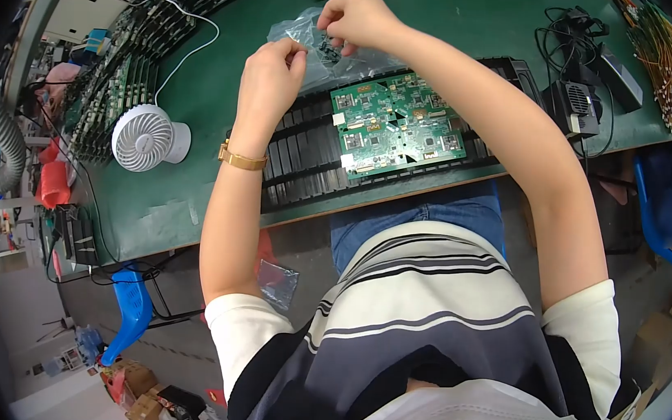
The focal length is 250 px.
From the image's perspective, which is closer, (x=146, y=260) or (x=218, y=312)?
(x=218, y=312)

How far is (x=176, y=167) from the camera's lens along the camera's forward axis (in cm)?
41.3

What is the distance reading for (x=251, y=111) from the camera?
217 mm

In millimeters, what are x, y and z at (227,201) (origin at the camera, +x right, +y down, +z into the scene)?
(-111, -9, 243)

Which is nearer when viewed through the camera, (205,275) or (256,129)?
(256,129)

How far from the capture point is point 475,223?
397mm

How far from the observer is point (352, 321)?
25.5cm

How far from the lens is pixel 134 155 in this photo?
30.2 centimetres

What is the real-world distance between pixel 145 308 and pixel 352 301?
1192 mm

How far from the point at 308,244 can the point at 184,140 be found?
84.7 centimetres

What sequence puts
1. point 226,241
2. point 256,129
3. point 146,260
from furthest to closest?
1. point 146,260
2. point 226,241
3. point 256,129

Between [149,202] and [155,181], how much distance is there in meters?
0.050

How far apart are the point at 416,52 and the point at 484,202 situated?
0.330 meters

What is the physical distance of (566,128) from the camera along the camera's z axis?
0.211 m

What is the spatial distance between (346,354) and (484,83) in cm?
28.0

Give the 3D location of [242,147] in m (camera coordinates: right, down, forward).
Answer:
(-0.090, -0.060, 0.225)

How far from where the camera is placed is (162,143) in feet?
1.116

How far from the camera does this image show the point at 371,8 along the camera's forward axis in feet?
0.596

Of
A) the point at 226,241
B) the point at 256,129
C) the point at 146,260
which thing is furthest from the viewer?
the point at 146,260

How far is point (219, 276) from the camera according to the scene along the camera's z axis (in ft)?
0.859

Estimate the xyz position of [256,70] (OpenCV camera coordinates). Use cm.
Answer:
(-7.8, -13.6, 21.0)

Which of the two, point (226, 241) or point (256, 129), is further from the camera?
point (226, 241)

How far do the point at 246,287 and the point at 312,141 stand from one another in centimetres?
21.2
